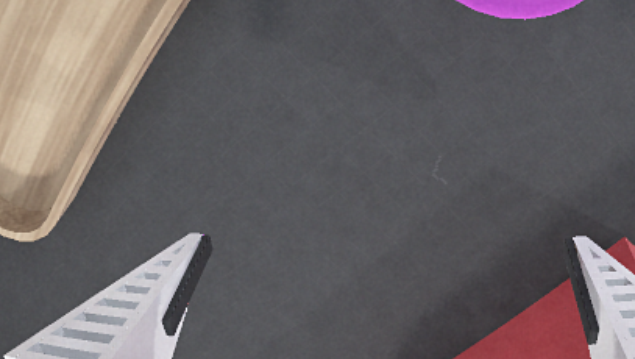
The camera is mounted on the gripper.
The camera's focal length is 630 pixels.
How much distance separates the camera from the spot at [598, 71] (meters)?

Around 0.135 m.

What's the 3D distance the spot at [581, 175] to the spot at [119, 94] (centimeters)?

I get 11.6 cm.

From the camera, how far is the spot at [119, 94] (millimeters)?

I'd estimate 139 mm.

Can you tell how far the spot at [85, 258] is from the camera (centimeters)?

Depth: 18.9 cm.

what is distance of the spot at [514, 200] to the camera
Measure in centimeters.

It's about 15.8 cm away.

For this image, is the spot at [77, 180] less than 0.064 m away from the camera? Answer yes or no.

No

